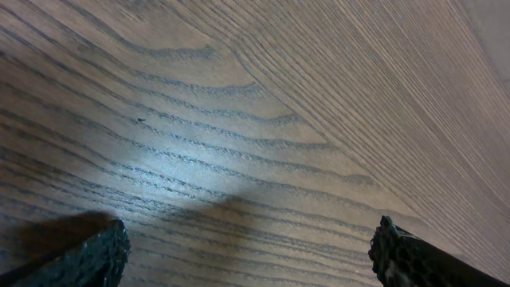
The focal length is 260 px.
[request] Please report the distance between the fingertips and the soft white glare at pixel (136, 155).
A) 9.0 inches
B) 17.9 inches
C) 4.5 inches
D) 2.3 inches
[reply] D
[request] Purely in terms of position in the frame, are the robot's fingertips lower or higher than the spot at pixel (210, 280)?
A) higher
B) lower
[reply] A
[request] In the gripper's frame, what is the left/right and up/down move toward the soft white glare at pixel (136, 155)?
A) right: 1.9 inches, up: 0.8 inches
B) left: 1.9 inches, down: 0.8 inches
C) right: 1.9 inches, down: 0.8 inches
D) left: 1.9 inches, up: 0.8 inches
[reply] D
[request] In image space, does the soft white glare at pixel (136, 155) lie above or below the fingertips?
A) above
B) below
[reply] A
